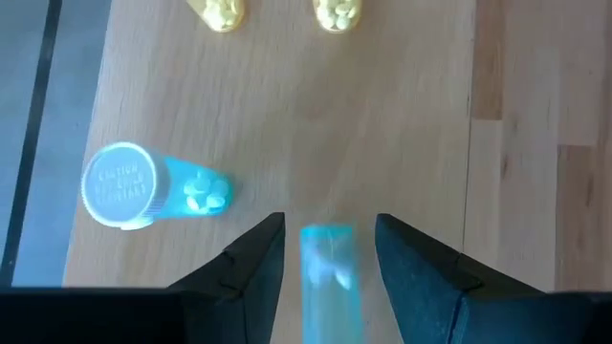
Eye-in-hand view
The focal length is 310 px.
In the tool frame, what's the up-or-down component of the offset to the blue-green bottle from the tool axis in millimetres? A rough figure will do. Tell me briefly.

29 millimeters down.

So how far away from us is the blue-green bottle in this picture in millimetres? A rough figure will do. Tell me briefly.

The camera is 135 millimeters from the blue-green bottle.

